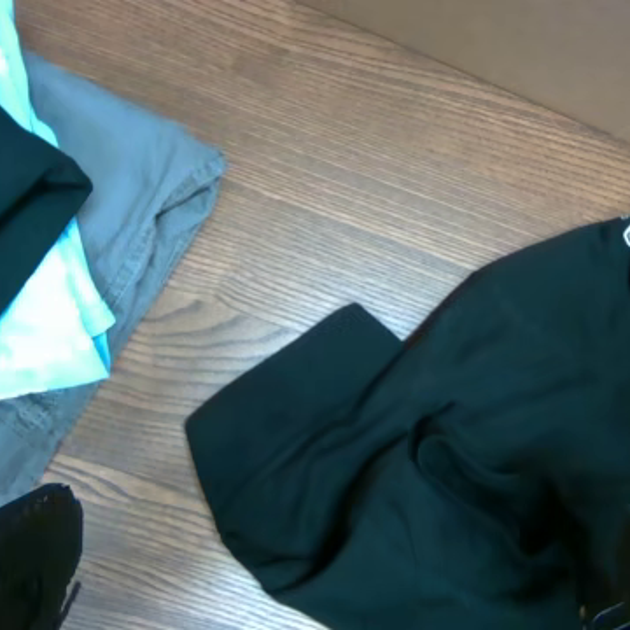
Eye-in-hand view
<question>Looking at the gripper, is the dark fabric at pixel 424,466 off to its left or its right?
1. left
2. right</question>
<answer>2. right</answer>
<question>What's the approach distance from the fingertips to the dark fabric at pixel 424,466?
1. 164 mm
2. 233 mm
3. 116 mm</question>
<answer>2. 233 mm</answer>
